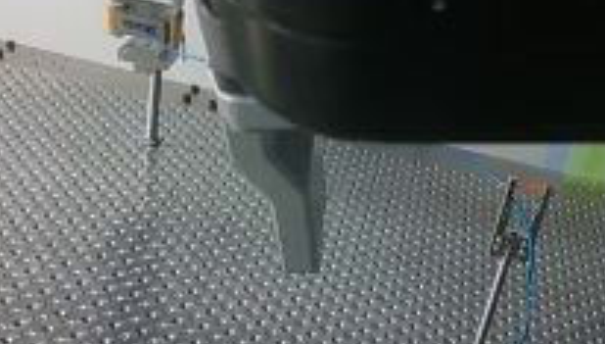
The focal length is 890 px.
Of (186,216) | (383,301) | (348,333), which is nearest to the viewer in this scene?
(348,333)

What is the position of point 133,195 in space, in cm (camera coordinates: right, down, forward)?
(-15.2, 2.2, 83.2)

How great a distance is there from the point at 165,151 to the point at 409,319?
1.066 ft

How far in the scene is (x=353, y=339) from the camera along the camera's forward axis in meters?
0.69

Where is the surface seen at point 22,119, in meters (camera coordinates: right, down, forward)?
(-0.274, -0.051, 0.926)

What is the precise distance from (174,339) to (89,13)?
0.99 m

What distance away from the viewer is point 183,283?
726mm

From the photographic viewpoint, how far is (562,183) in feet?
3.29

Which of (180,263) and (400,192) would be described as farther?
(400,192)

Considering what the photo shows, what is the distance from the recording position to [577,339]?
0.74 m

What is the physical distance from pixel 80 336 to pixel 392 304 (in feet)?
0.82

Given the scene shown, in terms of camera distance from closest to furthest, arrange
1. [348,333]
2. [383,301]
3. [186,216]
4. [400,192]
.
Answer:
1. [348,333]
2. [383,301]
3. [186,216]
4. [400,192]

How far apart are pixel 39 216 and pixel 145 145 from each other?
0.541 ft

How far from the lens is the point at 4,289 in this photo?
690mm

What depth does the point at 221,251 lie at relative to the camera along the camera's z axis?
0.77 metres

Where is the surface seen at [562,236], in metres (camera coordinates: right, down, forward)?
(0.266, 0.066, 0.893)

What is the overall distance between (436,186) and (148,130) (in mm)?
301

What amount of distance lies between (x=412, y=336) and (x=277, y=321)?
10.9 cm

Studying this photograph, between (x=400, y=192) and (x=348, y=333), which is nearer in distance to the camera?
(x=348, y=333)

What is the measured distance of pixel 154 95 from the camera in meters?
0.90

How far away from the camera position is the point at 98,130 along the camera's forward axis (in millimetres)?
932

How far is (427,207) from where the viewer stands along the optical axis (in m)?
0.90
